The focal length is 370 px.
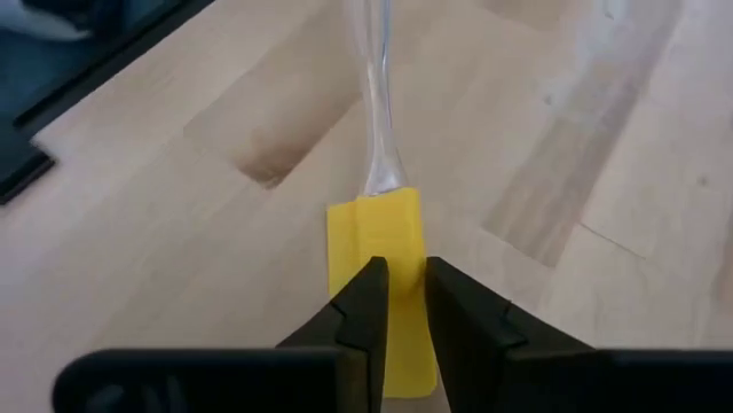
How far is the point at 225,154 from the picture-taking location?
0.401ft

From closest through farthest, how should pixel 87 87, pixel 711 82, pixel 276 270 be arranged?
pixel 276 270
pixel 87 87
pixel 711 82

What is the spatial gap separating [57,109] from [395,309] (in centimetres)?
13.2

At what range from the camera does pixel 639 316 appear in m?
0.113

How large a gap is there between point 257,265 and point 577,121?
0.127 metres

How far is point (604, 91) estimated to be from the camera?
0.484 feet

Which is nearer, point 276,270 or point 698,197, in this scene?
point 276,270

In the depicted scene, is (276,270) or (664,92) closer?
(276,270)

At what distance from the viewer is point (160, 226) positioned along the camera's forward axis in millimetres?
112

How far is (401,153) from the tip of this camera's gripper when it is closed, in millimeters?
42

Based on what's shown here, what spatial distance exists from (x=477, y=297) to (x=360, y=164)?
63 mm

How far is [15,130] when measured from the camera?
121 mm

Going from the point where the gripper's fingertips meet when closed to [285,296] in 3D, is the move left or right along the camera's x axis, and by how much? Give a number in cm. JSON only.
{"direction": "left", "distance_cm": 3.5}

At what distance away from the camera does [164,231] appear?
0.111 m

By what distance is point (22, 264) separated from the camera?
0.105 meters

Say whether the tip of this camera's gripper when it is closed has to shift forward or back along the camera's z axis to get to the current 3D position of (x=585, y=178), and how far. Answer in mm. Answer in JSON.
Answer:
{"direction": "forward", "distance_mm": 22}

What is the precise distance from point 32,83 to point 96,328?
9.2 centimetres

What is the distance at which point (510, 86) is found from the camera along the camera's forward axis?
0.474 ft

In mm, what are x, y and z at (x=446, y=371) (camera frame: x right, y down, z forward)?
(17, 37, 85)

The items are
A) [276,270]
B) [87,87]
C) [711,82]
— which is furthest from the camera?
[711,82]

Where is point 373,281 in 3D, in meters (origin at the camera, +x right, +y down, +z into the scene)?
(0.001, 0.017, 0.087)

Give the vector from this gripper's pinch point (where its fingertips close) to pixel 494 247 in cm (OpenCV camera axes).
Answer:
(2.9, -0.6, 0.9)

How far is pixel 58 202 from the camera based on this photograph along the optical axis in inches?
4.44

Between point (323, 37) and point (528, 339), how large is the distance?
0.129 m

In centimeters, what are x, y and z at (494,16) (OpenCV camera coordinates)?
(5.3, -8.3, 15.9)

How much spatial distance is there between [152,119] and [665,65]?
204mm

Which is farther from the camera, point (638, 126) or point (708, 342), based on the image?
point (638, 126)
